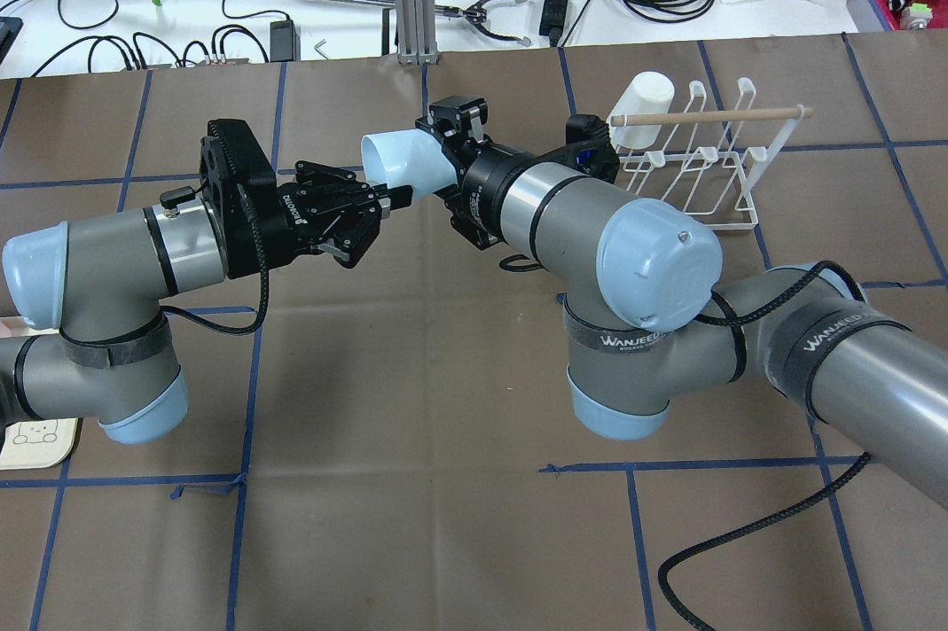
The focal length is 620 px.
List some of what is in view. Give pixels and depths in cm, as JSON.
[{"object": "cream white ikea cup", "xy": [649, 92], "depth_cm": 81.7}, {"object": "aluminium frame post", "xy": [418, 46], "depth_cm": 103.6}, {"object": "white cup drying rack", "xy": [740, 181], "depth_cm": 92.6}, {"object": "black power adapter", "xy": [553, 11], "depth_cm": 119.1}, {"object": "reacher grabber tool", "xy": [474, 11], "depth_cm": 121.6}]
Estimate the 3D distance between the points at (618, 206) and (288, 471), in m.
0.567
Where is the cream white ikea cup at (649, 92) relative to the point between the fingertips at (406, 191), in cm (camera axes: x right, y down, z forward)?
31.7, -17.4, 22.3
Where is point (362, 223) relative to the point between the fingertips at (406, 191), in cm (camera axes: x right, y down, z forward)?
-3.8, 3.8, -5.4
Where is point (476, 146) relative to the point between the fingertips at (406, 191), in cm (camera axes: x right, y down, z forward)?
6.1, -2.6, -6.6
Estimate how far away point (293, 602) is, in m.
0.733
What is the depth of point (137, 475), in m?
0.804
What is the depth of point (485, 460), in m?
0.789
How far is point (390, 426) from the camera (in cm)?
81.1
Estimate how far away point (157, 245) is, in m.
0.477
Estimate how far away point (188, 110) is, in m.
1.061
